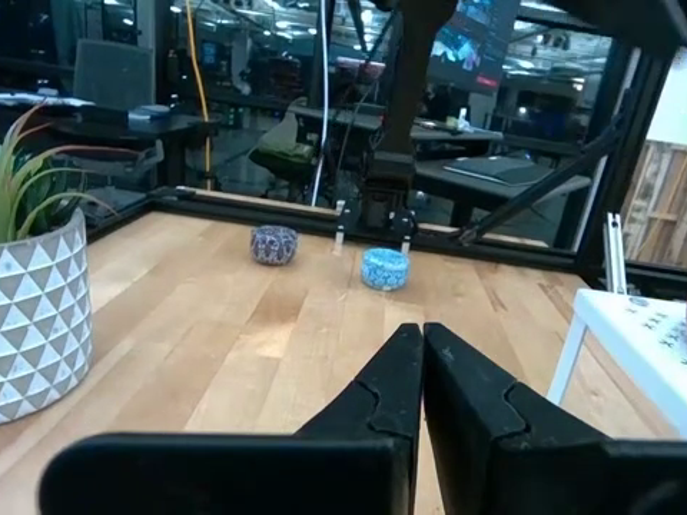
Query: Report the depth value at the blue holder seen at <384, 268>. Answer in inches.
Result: 23.2in
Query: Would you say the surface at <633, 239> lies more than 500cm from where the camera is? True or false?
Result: false
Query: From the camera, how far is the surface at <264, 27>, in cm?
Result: 326.9cm
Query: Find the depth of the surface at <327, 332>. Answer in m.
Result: 0.487m
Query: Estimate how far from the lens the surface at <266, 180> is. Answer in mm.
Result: 3484mm
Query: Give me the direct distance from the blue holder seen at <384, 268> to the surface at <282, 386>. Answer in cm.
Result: 24.1cm
